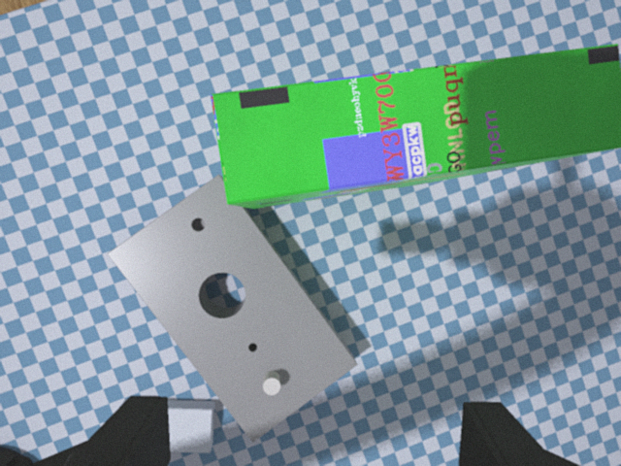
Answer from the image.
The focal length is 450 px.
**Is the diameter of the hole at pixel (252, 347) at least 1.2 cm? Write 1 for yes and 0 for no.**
0

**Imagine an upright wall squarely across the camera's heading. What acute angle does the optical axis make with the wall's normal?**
84 deg.

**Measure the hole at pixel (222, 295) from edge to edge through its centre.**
3.3 cm.

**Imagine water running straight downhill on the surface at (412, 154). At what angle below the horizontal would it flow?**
0 deg.

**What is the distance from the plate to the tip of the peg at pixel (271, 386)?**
1.4 cm.

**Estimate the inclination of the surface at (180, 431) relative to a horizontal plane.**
0 deg.

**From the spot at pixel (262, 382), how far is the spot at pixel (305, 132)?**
23.3 cm.

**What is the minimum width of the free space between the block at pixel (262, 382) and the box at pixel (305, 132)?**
0.4 cm.

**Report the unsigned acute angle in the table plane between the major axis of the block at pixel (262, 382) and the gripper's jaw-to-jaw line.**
54 deg.

